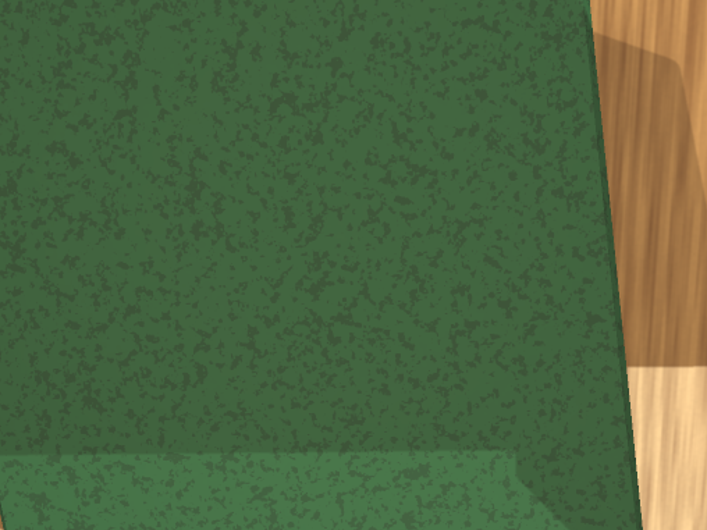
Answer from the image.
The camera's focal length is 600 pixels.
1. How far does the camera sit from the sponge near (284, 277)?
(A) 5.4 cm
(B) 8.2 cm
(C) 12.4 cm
A
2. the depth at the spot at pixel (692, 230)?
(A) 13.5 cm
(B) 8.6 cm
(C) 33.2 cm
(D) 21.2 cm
B
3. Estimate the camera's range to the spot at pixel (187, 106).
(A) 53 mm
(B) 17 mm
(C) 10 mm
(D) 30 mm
A
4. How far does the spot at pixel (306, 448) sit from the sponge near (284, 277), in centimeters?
1.6 cm.
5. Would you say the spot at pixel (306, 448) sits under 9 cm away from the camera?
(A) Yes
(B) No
A
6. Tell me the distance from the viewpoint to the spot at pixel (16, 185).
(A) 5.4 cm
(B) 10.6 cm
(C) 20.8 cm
A
